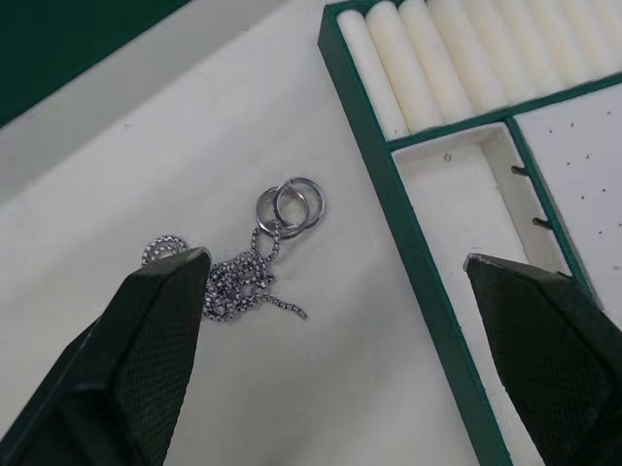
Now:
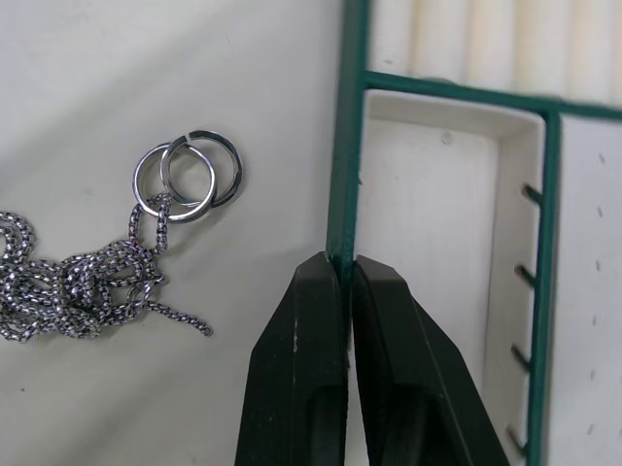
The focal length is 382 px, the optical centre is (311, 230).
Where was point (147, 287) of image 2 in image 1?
[263, 284]
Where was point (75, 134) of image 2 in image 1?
[215, 184]
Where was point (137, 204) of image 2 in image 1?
[256, 227]
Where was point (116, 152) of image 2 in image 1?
[241, 194]
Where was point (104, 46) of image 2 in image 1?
[233, 128]
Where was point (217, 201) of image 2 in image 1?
[309, 223]
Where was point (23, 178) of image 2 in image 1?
[183, 213]
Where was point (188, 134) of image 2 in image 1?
[289, 180]
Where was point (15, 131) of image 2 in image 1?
[178, 184]
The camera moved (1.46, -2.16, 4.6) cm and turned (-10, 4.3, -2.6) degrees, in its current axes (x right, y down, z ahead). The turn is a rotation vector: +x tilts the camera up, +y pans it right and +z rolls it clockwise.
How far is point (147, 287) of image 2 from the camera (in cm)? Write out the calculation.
In image 1: (263, 284)
Lens distortion: small
Corrected for the turn = (263, 284) rotated by (10, -4.3, 2.6) degrees = (233, 214)
Disparity in x = 233 - 147 = 86 px
Pixels from centre = 233 - 311 = -78 px
Depth = (focal length × move right - pixels from centre × move ahead) / disparity = (382 × 1.46 - (-78) × 4.6) / 86 = (557.72 - (-358.8)) / 86 = 916.52 / 86 = 10.7 cm
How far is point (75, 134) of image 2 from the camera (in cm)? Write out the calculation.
In image 1: (215, 184)
Lens distortion: small
Corrected for the turn = (215, 184) rotated by (10, -4.3, 2.6) degrees = (183, 107)
Disparity in x = 183 - 75 = 108 px
Pixels from centre = 183 - 311 = -128 px
Depth = (focal length × move right - pixels from centre × move ahead) / disparity = (382 × 1.46 - (-128) × 4.6) / 108 = (557.72 - (-588.8)) / 108 = 1146.52 / 108 = 10.6 cm
